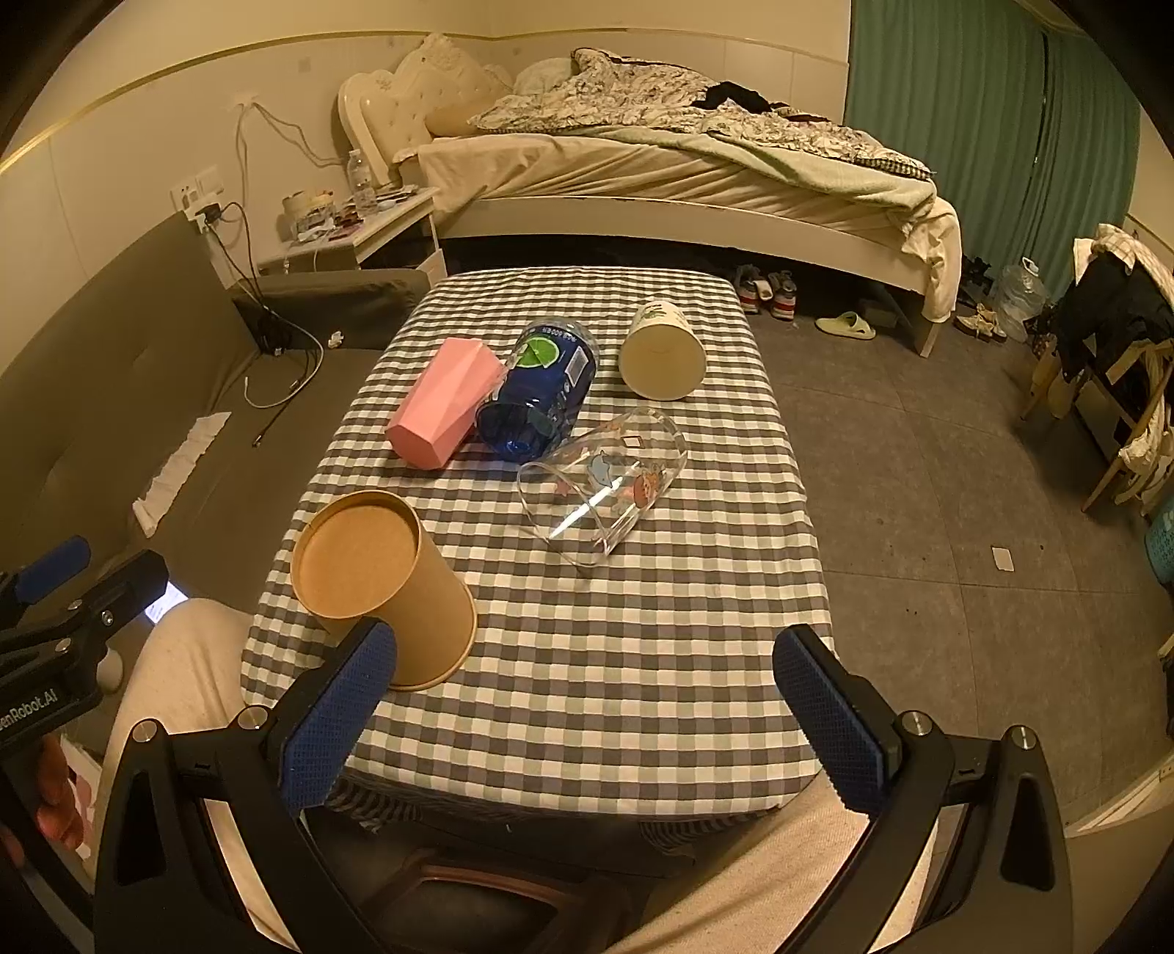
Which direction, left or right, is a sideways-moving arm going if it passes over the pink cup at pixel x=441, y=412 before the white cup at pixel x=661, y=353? right
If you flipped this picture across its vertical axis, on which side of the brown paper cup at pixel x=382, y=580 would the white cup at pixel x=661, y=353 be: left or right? left
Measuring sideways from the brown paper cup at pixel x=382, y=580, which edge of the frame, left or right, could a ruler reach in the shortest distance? left
